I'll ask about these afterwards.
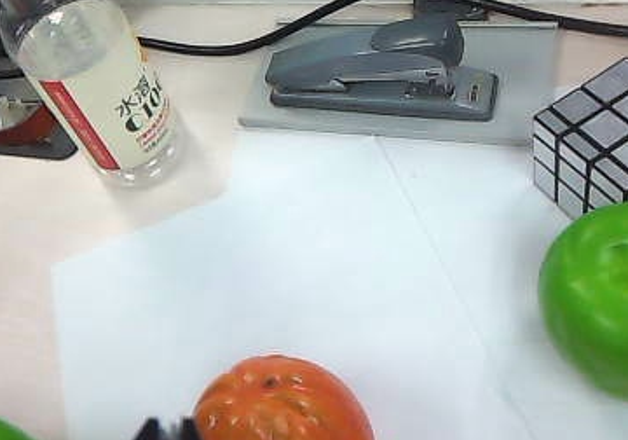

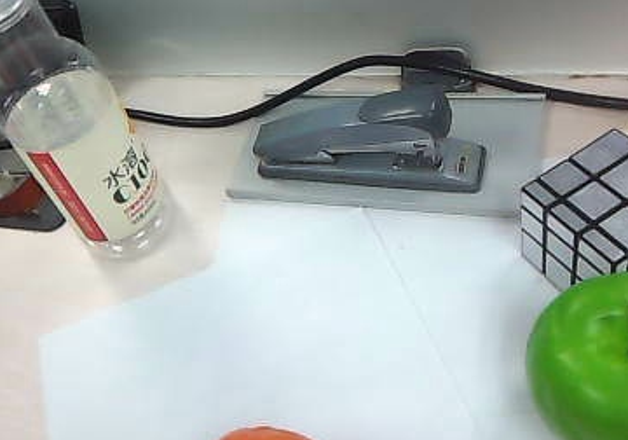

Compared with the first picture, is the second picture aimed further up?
yes
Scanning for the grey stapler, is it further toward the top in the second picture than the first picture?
no
